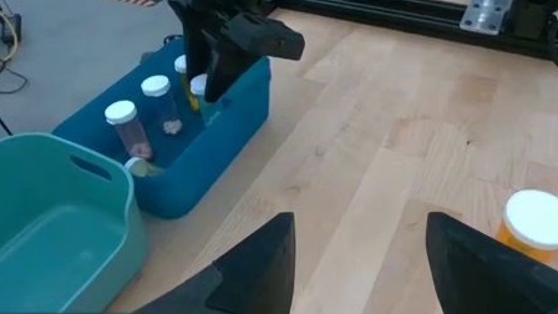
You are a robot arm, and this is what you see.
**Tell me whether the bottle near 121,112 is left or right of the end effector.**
left

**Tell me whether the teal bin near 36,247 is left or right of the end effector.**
left

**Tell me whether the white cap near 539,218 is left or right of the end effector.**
right

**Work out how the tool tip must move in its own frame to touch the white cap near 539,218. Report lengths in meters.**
right: 0.132, down: 0.071, forward: 0.143

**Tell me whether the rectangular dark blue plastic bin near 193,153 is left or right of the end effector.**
left

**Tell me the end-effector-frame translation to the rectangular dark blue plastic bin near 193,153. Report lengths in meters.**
left: 0.120, down: 0.052, forward: 0.218

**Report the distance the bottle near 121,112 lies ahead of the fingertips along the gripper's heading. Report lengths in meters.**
0.258

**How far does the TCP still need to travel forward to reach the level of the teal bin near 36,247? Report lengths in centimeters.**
19.4

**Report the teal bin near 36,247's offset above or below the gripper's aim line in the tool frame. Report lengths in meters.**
down: 0.127

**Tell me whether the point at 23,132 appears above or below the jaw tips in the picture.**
above

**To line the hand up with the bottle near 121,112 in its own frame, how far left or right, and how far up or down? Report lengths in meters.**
left: 0.195, down: 0.026

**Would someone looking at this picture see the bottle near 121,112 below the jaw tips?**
no

